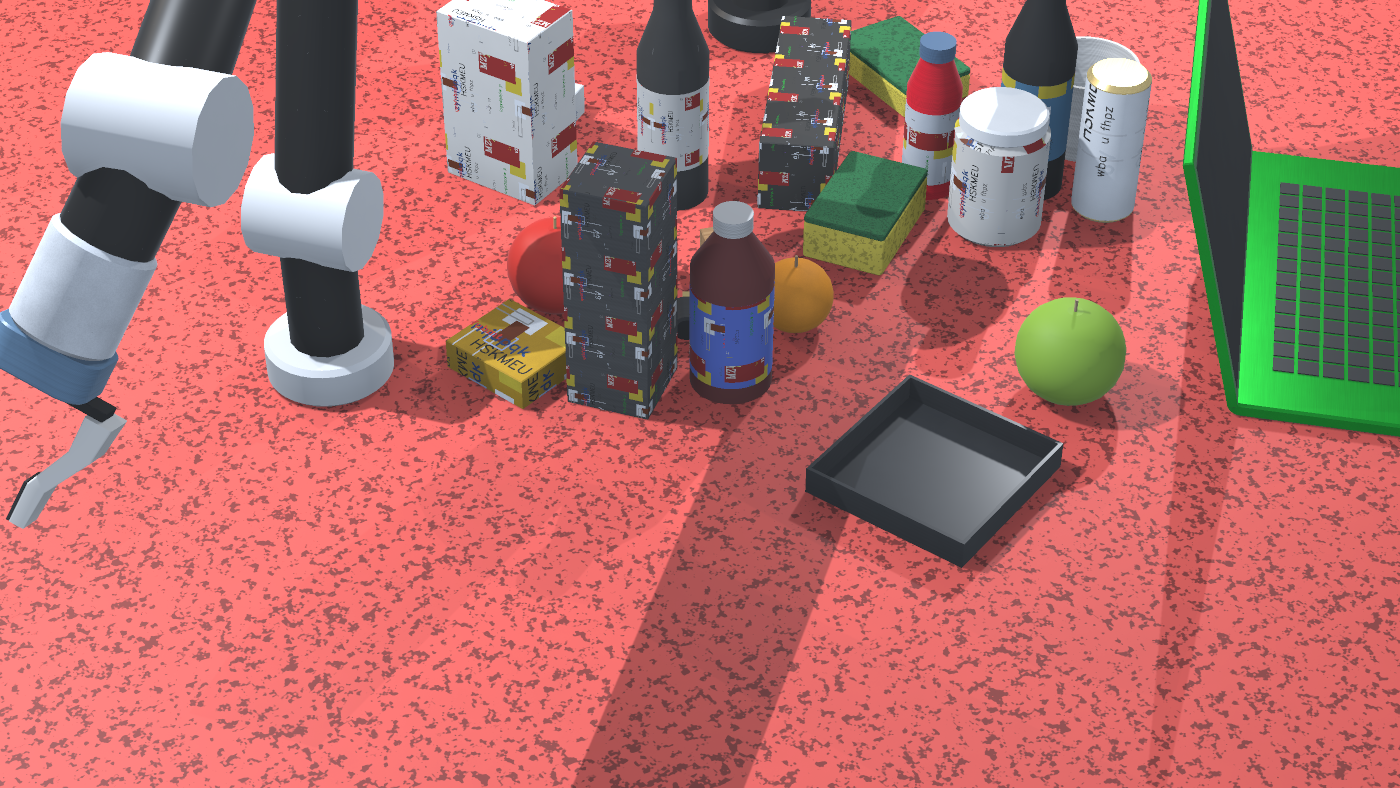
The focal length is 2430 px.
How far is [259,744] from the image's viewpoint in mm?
1585

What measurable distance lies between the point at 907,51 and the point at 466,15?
434 millimetres

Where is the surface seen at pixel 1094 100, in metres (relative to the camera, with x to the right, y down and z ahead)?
(0.322, -0.239, 1.980)

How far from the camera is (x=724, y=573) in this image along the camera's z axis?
5.619 feet

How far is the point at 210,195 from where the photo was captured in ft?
4.437

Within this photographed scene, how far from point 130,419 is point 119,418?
1.435ft

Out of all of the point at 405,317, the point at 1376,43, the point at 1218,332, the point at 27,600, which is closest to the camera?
the point at 27,600

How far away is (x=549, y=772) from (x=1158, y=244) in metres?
0.759

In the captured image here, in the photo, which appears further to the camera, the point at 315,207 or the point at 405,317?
the point at 405,317

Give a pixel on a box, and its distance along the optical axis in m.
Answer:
(509, 94), 2.007 m

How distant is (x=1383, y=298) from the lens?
1.948 m

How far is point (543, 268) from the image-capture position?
189.8 cm

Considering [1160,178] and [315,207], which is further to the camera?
[1160,178]

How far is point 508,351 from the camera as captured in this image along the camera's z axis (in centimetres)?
186.4

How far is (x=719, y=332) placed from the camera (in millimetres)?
1817

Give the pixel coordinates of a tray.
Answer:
(934, 469)

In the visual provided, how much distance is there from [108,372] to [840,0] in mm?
1110

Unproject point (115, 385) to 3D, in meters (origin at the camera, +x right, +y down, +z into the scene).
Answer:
(-0.451, -0.007, 1.873)

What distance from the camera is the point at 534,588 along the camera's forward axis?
5.577ft
